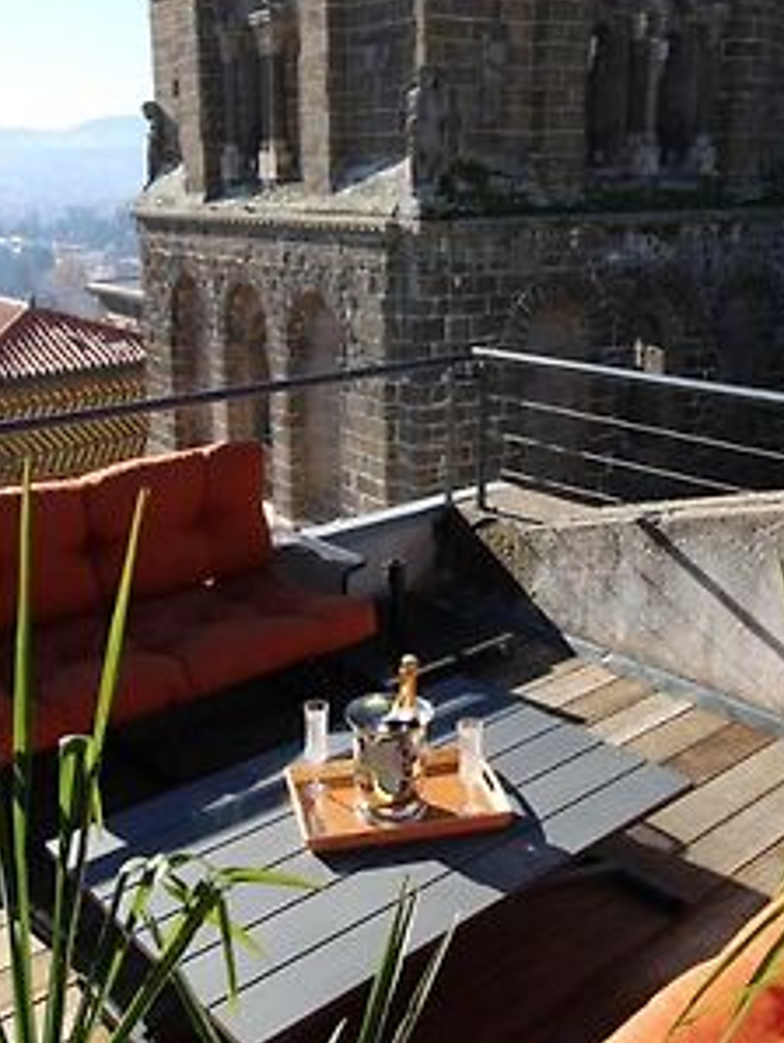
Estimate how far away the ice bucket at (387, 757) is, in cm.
283.0
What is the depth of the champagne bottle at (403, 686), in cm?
294.5
